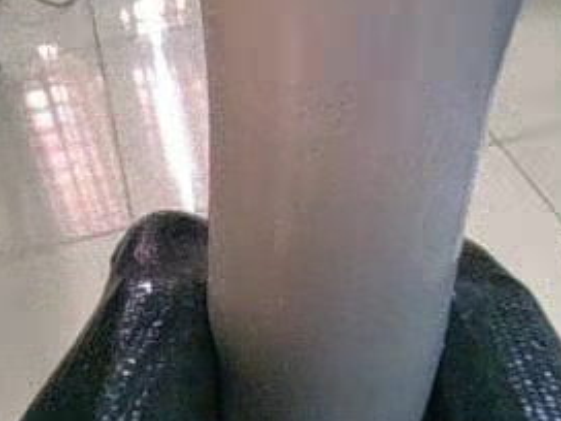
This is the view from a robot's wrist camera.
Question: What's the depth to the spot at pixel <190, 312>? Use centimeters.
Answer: 6.7

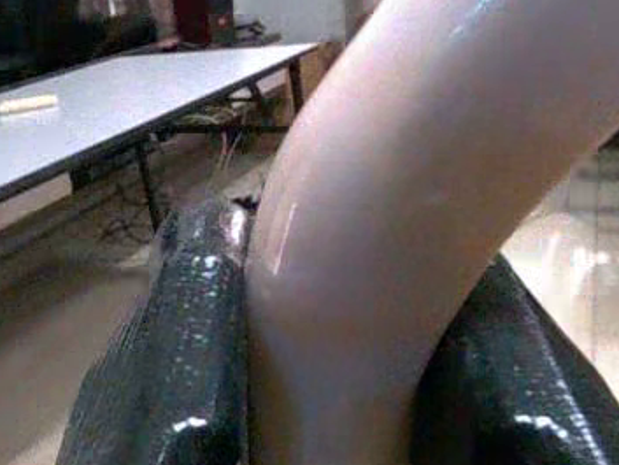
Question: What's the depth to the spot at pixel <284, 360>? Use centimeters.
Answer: 6.9

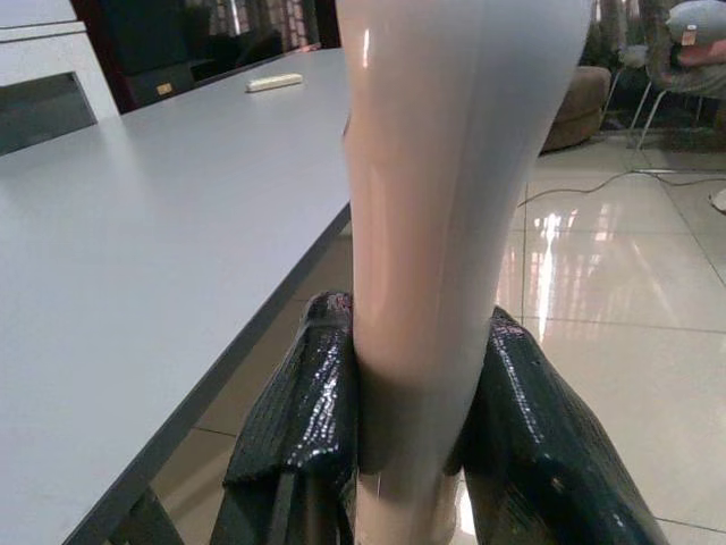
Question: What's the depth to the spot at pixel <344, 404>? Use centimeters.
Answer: 6.1

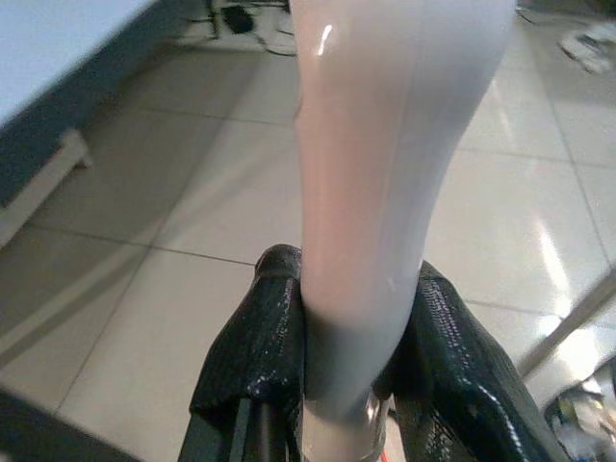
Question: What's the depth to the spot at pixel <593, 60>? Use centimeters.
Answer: 137.9

